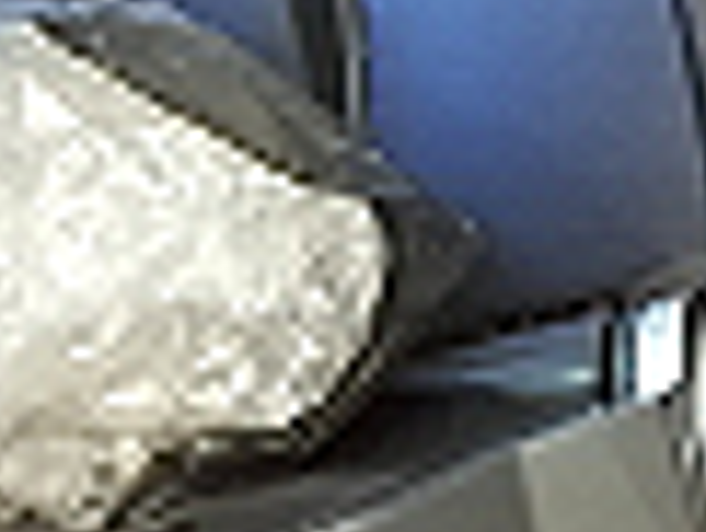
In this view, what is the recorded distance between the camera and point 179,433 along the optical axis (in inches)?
12.05

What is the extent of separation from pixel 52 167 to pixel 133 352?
5.1 cm

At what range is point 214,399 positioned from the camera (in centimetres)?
30.6

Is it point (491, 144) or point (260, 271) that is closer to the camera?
point (260, 271)

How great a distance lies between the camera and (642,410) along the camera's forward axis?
29.4cm

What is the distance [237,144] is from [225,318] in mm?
49

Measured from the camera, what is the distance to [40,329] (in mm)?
278

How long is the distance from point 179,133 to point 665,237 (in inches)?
8.85

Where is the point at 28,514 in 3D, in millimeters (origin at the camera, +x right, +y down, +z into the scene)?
(-83, 66, 295)

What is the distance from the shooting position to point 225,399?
0.308 metres

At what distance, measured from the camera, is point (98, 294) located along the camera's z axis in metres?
0.284

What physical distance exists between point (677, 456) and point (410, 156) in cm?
26.1

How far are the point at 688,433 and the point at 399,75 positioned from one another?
28.4 centimetres

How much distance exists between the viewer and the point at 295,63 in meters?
0.559

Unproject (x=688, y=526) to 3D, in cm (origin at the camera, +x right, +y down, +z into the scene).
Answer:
(10.0, 7.9, 30.1)

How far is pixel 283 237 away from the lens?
313 millimetres

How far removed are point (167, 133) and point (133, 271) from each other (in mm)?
39

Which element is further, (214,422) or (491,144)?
(491,144)

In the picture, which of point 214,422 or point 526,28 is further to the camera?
point 526,28

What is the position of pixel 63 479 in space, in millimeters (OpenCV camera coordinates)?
(-74, 57, 295)

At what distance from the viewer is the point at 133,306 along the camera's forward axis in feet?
0.945
